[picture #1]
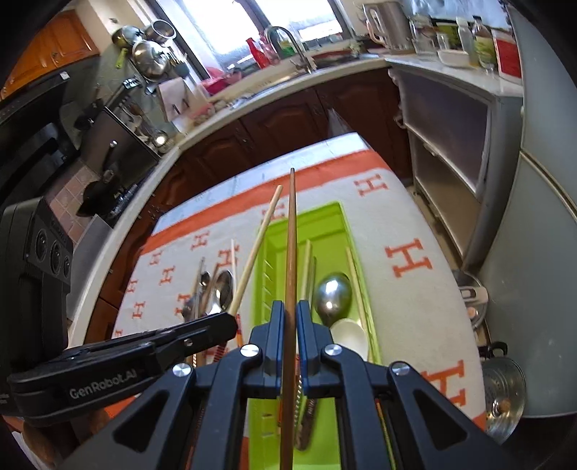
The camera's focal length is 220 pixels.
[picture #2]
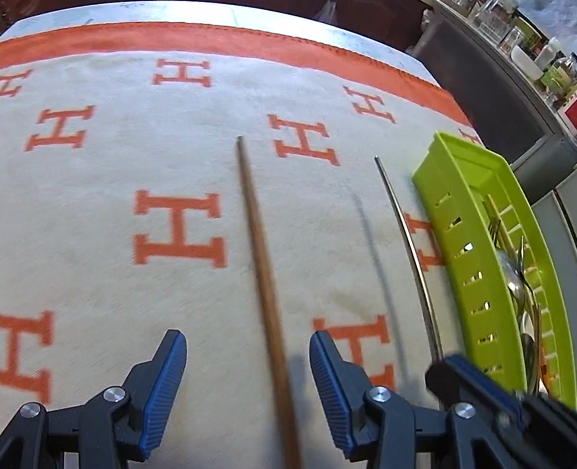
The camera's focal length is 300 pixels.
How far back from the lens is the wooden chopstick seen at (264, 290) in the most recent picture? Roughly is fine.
0.15 m
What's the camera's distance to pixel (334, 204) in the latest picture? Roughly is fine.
0.19 m
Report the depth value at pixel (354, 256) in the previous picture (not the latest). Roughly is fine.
0.21 m
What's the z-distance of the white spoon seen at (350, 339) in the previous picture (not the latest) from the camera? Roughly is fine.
0.19 m
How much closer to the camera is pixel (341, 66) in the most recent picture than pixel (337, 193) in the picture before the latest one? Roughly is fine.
0.06 m
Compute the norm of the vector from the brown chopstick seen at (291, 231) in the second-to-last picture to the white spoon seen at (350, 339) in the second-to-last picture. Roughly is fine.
0.12 m
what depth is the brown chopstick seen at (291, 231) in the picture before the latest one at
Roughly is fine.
0.16 m
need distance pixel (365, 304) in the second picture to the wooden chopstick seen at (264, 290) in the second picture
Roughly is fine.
0.06 m
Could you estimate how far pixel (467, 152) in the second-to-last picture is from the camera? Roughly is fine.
0.44 m
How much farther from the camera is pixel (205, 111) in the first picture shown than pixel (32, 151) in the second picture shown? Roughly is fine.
0.94 m
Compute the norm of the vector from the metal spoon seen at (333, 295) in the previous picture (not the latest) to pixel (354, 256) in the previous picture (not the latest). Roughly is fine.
0.05 m
